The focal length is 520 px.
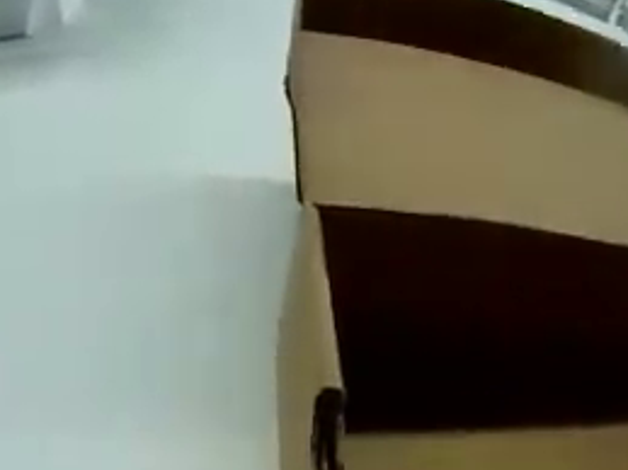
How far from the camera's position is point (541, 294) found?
16.7 centimetres

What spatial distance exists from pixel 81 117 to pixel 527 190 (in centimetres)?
29.6

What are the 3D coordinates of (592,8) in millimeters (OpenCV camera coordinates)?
(1591, -1419, 2488)

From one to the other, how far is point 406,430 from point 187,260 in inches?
5.24

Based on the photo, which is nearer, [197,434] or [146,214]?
[197,434]

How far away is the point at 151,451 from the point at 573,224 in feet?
0.57

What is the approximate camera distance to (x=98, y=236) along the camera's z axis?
250 millimetres

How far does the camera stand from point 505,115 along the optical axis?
205 millimetres

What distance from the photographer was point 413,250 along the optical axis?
152 millimetres

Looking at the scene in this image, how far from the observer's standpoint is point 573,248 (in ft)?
0.51

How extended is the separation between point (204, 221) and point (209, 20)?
0.32 meters

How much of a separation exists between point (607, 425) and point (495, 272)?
0.337ft

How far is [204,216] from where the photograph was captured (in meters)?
0.27

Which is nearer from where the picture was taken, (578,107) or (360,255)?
(360,255)

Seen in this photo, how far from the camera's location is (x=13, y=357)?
19.1 centimetres

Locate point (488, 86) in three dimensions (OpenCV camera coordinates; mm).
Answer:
(80, -72, 224)

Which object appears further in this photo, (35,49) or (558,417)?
(35,49)

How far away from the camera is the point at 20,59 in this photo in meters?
0.40

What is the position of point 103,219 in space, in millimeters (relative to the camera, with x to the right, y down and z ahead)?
(-113, -12, 259)

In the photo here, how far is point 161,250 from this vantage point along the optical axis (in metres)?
0.25

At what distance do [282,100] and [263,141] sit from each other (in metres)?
0.06

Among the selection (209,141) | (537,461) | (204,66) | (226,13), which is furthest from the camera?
(226,13)

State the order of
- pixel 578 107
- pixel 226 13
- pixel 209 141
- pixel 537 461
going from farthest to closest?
pixel 226 13 → pixel 209 141 → pixel 578 107 → pixel 537 461
